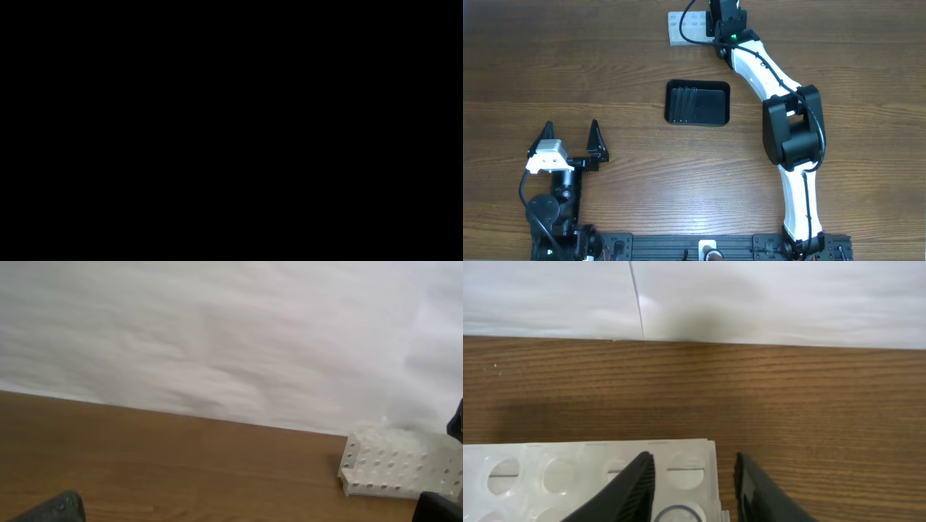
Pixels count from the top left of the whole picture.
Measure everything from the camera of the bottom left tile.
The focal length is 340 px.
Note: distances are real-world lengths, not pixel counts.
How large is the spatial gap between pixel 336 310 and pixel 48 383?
560 mm

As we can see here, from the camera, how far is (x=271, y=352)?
2.014 feet

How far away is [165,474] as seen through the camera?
500 mm

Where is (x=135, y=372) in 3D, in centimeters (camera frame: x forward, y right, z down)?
(64.7, -17.9, -3.7)

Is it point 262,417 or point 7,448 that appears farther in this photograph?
point 262,417

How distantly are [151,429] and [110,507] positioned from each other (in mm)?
201

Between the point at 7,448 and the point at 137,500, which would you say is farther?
the point at 7,448

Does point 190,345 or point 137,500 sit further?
point 190,345

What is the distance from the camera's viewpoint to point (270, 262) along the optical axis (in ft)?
1.81

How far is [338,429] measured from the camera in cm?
67.2

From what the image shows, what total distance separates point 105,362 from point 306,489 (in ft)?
1.40

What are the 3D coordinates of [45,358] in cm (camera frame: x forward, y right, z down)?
(64.9, -34.9, -6.2)

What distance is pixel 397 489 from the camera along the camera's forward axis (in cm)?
50.0

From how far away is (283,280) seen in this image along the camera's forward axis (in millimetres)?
561

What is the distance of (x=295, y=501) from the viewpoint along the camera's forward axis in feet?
1.55

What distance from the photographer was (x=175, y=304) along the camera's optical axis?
589 mm

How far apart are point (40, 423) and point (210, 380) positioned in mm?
298

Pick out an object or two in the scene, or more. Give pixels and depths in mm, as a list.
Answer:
- holed block [405, 466]: 487 mm
